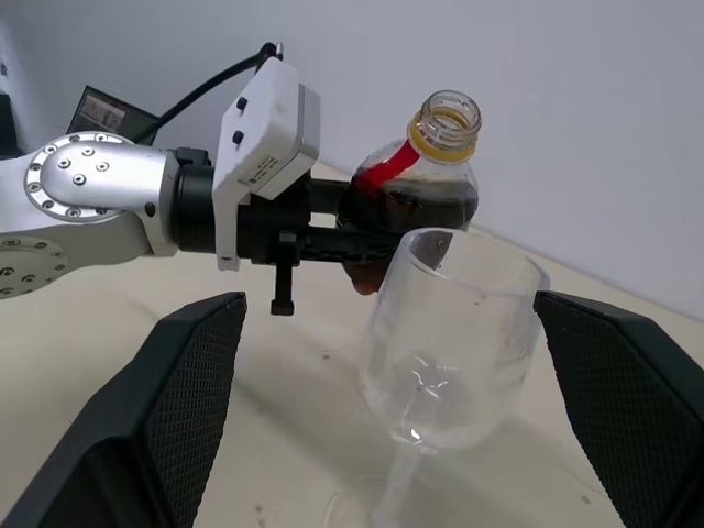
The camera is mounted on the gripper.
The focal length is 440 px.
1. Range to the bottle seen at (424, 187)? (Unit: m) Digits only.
0.204
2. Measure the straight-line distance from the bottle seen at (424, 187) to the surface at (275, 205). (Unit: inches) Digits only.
2.9
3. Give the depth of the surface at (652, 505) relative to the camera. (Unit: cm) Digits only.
6.5
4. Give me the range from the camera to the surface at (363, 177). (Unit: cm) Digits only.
21.4
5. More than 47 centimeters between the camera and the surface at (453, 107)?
no
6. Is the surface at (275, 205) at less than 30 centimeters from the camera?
yes
